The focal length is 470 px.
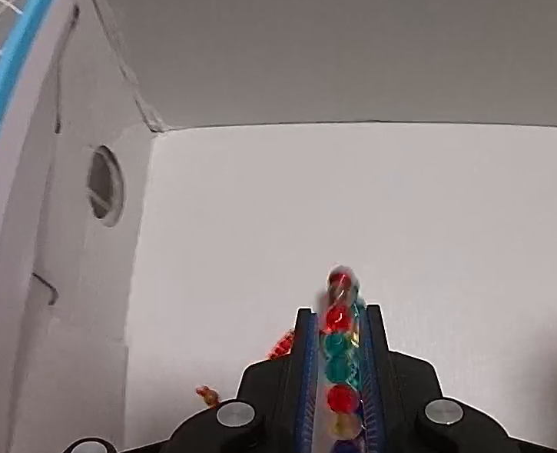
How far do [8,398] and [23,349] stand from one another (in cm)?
1.6

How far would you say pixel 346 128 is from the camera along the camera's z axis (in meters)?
0.239

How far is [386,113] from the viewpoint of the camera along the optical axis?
0.232m

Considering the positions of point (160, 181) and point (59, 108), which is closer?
point (59, 108)

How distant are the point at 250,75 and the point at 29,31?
109 mm

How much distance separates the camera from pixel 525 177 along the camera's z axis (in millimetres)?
220

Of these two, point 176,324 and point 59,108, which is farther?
point 176,324

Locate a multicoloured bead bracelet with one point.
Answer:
(343, 370)

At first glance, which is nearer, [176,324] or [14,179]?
[14,179]

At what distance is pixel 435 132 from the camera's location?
23.5cm

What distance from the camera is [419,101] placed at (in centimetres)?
22.3

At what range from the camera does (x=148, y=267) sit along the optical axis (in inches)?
8.47

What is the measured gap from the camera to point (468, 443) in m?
0.066

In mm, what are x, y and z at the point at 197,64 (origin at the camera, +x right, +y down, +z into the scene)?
(-38, -73, 203)

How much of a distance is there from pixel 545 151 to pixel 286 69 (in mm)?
146

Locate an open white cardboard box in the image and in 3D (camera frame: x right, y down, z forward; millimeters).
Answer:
(416, 78), at (64, -70, 208)

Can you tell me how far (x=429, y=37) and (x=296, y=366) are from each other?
0.154m

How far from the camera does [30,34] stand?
12.3cm

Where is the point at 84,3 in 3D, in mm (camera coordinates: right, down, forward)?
(-77, -84, 157)
